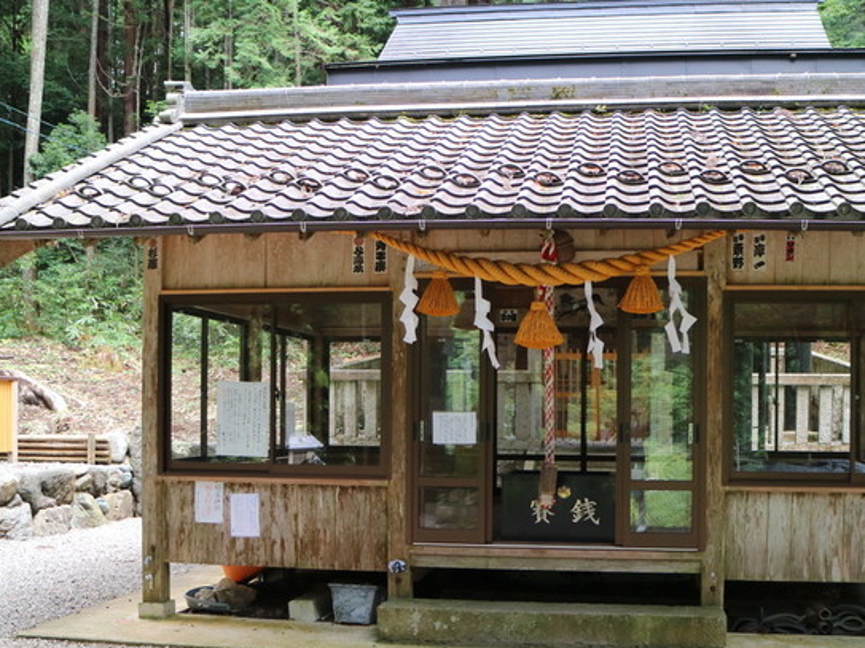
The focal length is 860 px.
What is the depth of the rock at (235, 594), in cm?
723.8
